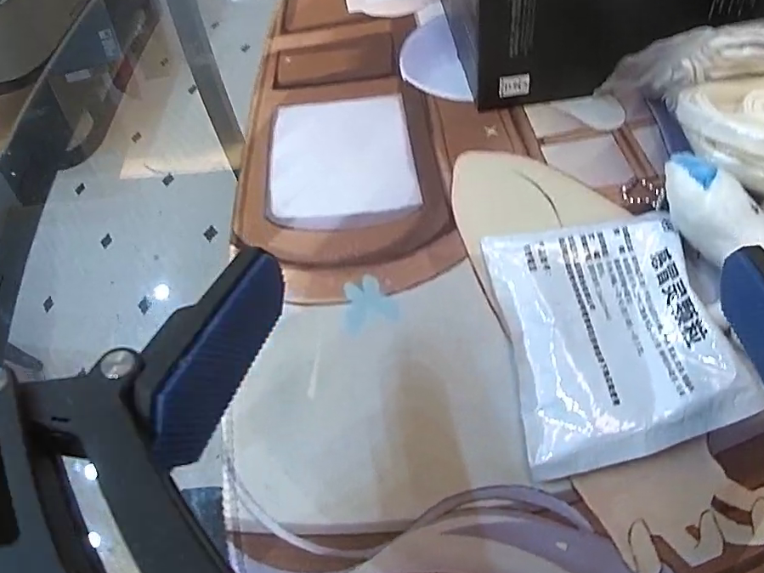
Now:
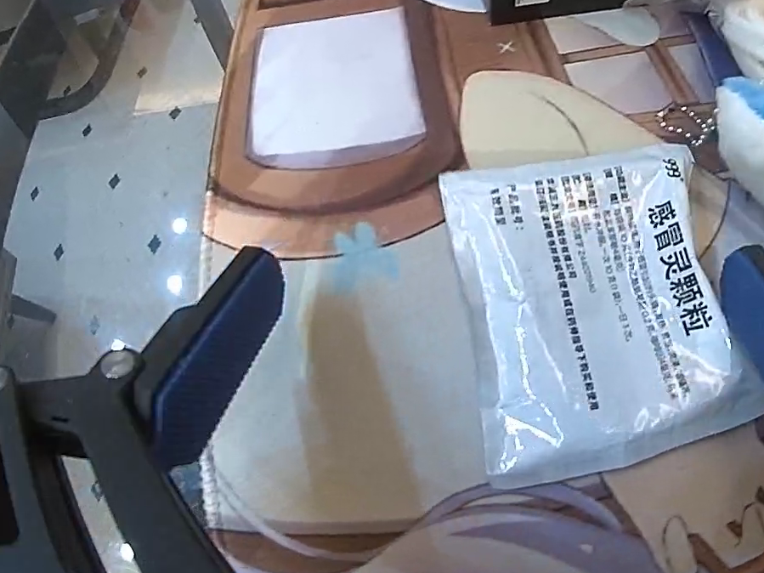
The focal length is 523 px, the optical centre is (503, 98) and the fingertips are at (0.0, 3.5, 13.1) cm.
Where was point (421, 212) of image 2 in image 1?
[419, 268]
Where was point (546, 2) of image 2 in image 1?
[525, 92]
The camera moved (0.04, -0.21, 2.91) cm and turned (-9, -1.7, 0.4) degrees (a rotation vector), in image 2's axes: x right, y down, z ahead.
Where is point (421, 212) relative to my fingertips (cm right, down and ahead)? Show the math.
Match in image 1: (419, 268)
Lens distortion: too large to triangulate
Depth by eye ≈ 13.8 cm
Right of the camera = (x - centre x) × depth / focal length = (421 - 503) × 13.8 / 523 = -2.2 cm
Down from the camera = (y - centre y) × depth / focal length = (212 - 98) × 13.8 / 523 = 3.0 cm
Offset = (right, down, depth) - fingertips = (-2.2, 3.0, 13.8) - (0.0, 3.5, 13.1) = (-2.2, -0.5, 0.7) cm
Between the fingers? maybe
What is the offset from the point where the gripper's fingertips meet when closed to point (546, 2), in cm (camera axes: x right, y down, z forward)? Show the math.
Match in image 1: (525, 92)
Lens distortion: small
Corrected for the turn = (525, 92) rotated by (9, 1.7, -0.4) degrees = (541, 9)
Parallax in y = 9 - 2 = 7 px, too small to triangulate
Depth by eye ≈ 18.4 cm
Right of the camera = (x - centre x) × depth / focal length = (546 - 503) × 18.4 / 523 = 1.5 cm
Down from the camera = (y - centre y) × depth / focal length = (2 - 98) × 18.4 / 523 = -3.4 cm
Offset = (right, down, depth) - fingertips = (1.5, -3.4, 18.4) - (0.0, 3.5, 13.1) = (1.5, -6.9, 5.3) cm
Between the fingers? no
